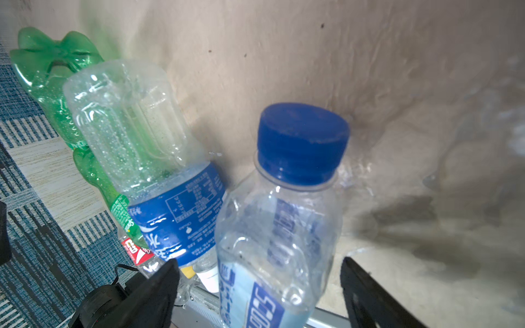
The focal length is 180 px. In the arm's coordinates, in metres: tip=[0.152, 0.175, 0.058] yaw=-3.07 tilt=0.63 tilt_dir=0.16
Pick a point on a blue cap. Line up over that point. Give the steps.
Blue cap: pixel (298, 164)
Going straight down, the gripper lands at: (257, 267)
Gap right in the image ≈ 0.014 m
Gap up in the image ≈ 0.061 m
Image right, in the arm's axes = (cos(yaw), sin(yaw)) = (cos(-3.07), sin(-3.07)) = (-0.997, -0.072)
Image up, in the arm's axes = (-sin(yaw), cos(yaw)) = (0.072, -0.997)
Move = gap right * image right + gap up * image up = 0.014 * (-0.997, -0.072) + 0.061 * (0.072, -0.997) = (-0.010, -0.062) m
Target = tip + move = (0.152, 0.175) + (-0.010, -0.062) = (0.142, 0.113) m
Distance to move = sqrt((-0.010)^2 + (-0.062)^2) = 0.063 m
Already lined up (within 0.02 m)? 0.063 >= 0.02, so no
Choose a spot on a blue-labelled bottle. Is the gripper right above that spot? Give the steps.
Blue-labelled bottle: pixel (279, 220)
Going straight down, the gripper lands at: (257, 267)
Gap right in the image ≈ 0.011 m
Gap up in the image ≈ 0.037 m
Image right, in the arm's axes = (cos(yaw), sin(yaw)) = (cos(-3.07), sin(-3.07)) = (-0.997, -0.072)
Image up, in the arm's axes = (-sin(yaw), cos(yaw)) = (0.072, -0.997)
Move = gap right * image right + gap up * image up = 0.011 * (-0.997, -0.072) + 0.037 * (0.072, -0.997) = (-0.008, -0.038) m
Target = tip + move = (0.152, 0.175) + (-0.008, -0.038) = (0.144, 0.137) m
Distance to move = sqrt((-0.008)^2 + (-0.038)^2) = 0.039 m
Lined up (within 0.02 m)? 0.039 >= 0.02, so no
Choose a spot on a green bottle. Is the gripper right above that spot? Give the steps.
Green bottle: pixel (46, 60)
Going straight down, the gripper lands at: (257, 267)
Gap right in the image ≈ -0.183 m
Gap up in the image ≈ 0.083 m
Image right, in the arm's axes = (cos(yaw), sin(yaw)) = (cos(-3.07), sin(-3.07)) = (-0.997, -0.072)
Image up, in the arm's axes = (-sin(yaw), cos(yaw)) = (0.072, -0.997)
Move = gap right * image right + gap up * image up = -0.183 * (-0.997, -0.072) + 0.083 * (0.072, -0.997) = (0.188, -0.070) m
Target = tip + move = (0.152, 0.175) + (0.188, -0.070) = (0.340, 0.105) m
Distance to move = sqrt(0.188^2 + (-0.070)^2) = 0.201 m
Lined up (within 0.02 m)? 0.201 >= 0.02, so no
